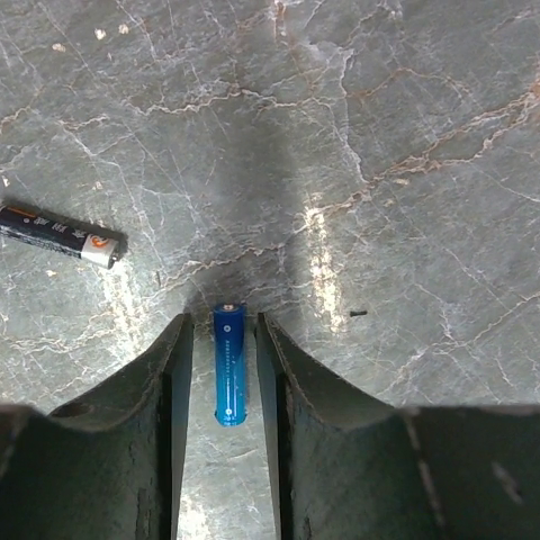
Question: how far r the fingers from the blue battery
Give it in inches.
Answer: 0.5 inches.

